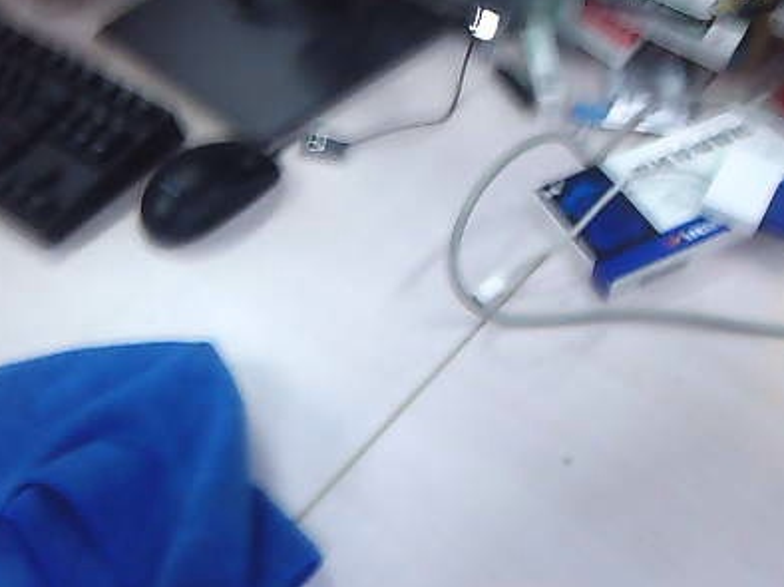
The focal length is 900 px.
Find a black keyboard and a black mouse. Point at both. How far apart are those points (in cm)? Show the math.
Black keyboard: at (22, 122), depth ≈ 68.4 cm
Black mouse: at (207, 182), depth ≈ 64.4 cm
Difference across the image ≈ 15.5 cm
Depth difference = 68.4 - 64.4 = 4.0 cm
Distance = √(difference across the image² + depth difference²) = √(15.5² + 4.0²) = 16.0 cm
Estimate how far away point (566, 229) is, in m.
0.62
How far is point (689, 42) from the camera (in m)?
0.71
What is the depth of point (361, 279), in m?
0.62
